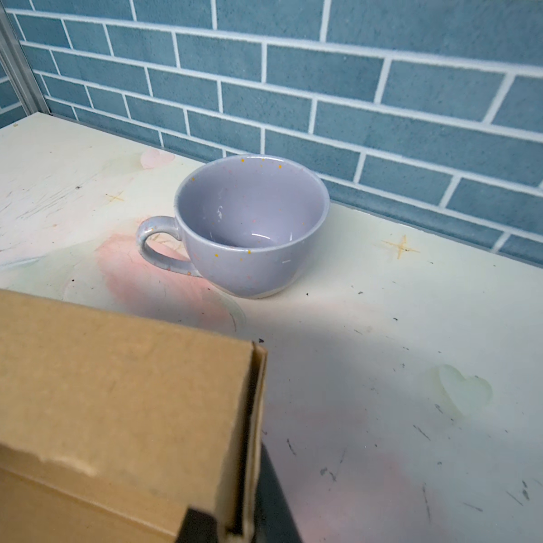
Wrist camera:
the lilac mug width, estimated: 11.4 centimetres.
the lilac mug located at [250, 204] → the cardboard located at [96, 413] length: 24.8 centimetres.
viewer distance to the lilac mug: 29.5 centimetres.
